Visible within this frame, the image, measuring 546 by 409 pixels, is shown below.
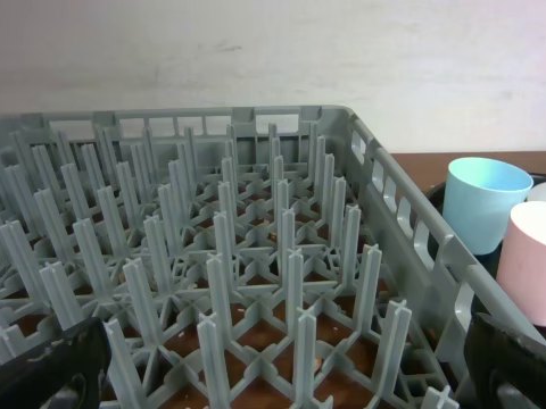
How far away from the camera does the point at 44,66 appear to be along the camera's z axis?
1.812ft

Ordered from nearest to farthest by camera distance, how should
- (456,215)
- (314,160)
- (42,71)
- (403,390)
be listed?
1. (403,390)
2. (456,215)
3. (314,160)
4. (42,71)

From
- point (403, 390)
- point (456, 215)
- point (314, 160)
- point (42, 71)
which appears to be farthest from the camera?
point (42, 71)

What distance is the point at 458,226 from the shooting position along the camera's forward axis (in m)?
0.373

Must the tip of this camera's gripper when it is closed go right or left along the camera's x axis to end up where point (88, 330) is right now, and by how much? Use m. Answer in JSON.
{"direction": "left", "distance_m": 0.047}

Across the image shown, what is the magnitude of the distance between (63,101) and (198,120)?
0.222 m

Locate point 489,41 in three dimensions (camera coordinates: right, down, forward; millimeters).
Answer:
(332, -250, 546)

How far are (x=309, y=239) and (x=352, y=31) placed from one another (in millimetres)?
335

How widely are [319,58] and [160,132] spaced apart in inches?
10.22

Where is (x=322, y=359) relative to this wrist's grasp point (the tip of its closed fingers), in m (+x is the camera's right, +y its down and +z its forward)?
(0.032, 0.077, 0.167)

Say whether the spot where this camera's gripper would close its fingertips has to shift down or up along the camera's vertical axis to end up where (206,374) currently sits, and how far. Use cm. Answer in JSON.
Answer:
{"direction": "down", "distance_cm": 6.3}

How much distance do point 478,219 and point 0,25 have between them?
25.96 inches

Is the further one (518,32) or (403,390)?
(518,32)

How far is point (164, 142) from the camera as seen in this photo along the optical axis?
1.656ft

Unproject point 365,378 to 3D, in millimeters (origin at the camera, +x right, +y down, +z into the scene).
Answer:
(63, 119, 247)

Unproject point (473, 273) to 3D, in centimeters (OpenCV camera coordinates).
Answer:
(12.0, 4.1, 21.5)

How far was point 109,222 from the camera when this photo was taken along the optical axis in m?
0.354

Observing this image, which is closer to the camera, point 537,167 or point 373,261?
point 373,261

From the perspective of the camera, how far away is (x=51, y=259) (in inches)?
14.39

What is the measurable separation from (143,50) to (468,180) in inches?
18.56

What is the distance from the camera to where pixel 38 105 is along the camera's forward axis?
0.579m

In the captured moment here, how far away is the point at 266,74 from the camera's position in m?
0.564

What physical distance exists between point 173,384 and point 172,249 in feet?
0.479

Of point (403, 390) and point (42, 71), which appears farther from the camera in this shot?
point (42, 71)

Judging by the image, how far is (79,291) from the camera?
0.339 m

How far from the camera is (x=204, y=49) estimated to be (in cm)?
54.6

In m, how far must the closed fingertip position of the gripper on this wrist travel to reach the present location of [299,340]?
0.122
